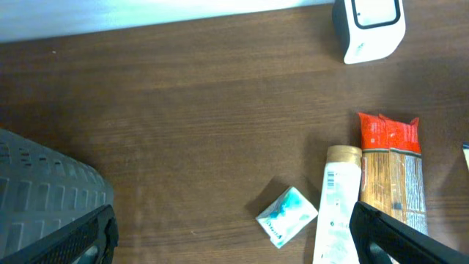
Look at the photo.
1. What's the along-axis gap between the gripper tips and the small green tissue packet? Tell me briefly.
0.182 metres along the approach axis.
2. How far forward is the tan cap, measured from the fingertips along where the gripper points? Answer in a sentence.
It's 0.229 metres.
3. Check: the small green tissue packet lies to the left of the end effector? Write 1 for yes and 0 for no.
0
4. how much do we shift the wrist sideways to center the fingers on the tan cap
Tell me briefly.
Just about 0.155 metres right.
